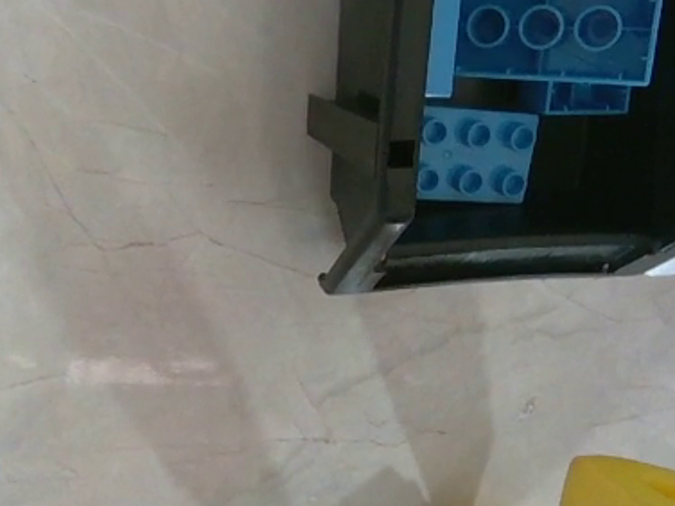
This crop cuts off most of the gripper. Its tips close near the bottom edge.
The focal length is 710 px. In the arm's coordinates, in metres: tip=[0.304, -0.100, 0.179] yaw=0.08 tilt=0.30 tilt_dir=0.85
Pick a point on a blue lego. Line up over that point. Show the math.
Blue lego: pixel (476, 153)
Where the gripper would land: (164, 219)
Gap right in the image: about 0.103 m
Gap up in the image: about 0.023 m
Image right, in the arm's axes = (cos(yaw), sin(yaw)) = (cos(0.08), sin(0.08)) = (0.997, 0.080)
Image up, in the arm's axes = (-sin(yaw), cos(yaw)) = (-0.080, 0.997)
Move = gap right * image right + gap up * image up = 0.103 * (0.997, 0.080) + 0.023 * (-0.080, 0.997) = (0.101, 0.031) m
Target = tip + move = (0.304, -0.100) + (0.101, 0.031) = (0.405, -0.069) m
Distance to move = sqrt(0.101^2 + 0.031^2) = 0.106 m
Lined up before moving (within 0.02 m)? 0.106 >= 0.02, so no
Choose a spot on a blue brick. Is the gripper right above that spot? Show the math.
Blue brick: pixel (528, 27)
Where the gripper would land: (164, 219)
Gap right in the image: about 0.110 m
Gap up in the image: about 0.062 m
Image right, in the arm's axes = (cos(yaw), sin(yaw)) = (cos(0.08), sin(0.08)) = (0.997, 0.080)
Image up, in the arm's axes = (-sin(yaw), cos(yaw)) = (-0.080, 0.997)
Move = gap right * image right + gap up * image up = 0.110 * (0.997, 0.080) + 0.062 * (-0.080, 0.997) = (0.105, 0.071) m
Target = tip + move = (0.304, -0.100) + (0.105, 0.071) = (0.409, -0.029) m
Distance to move = sqrt(0.105^2 + 0.071^2) = 0.127 m
Lined up (within 0.02 m)? 0.127 >= 0.02, so no
